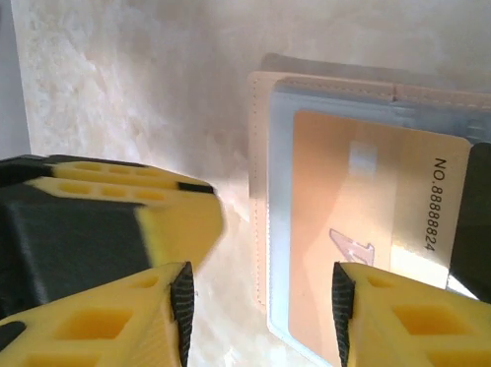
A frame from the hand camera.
gripper move toward the orange card at (361,189) = right 3.0 centimeters, up 0.7 centimeters, forward 3.0 centimeters
fingertips → the wallet at (279,220) = 5.7 centimeters
